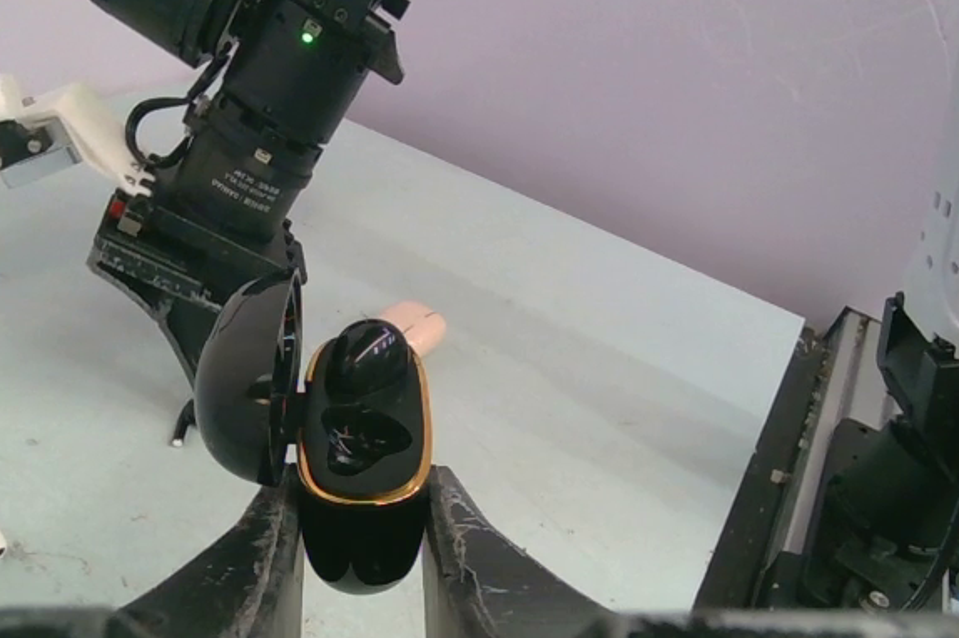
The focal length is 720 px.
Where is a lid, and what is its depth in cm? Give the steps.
Location: (248, 366)
Endpoints: (196, 374), (298, 380)
Apparent span = √((298 - 196)² + (380 - 374)²) = 102 px
True span ≈ 1.7 cm
Depth = focal length × true span / apparent span = 720 × 1.7 / 102 = 12.0 cm
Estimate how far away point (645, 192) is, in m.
0.73
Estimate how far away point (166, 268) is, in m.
0.32
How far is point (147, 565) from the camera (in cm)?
33.1
